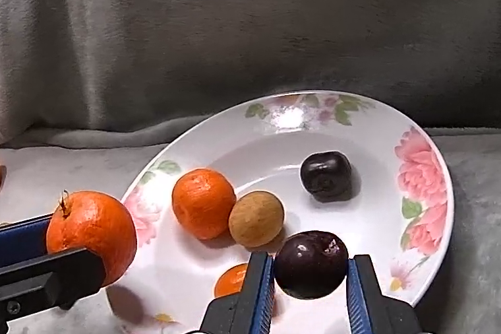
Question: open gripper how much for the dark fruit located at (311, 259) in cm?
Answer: approx. 2.1 cm

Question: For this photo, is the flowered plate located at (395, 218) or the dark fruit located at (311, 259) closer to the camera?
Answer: the dark fruit

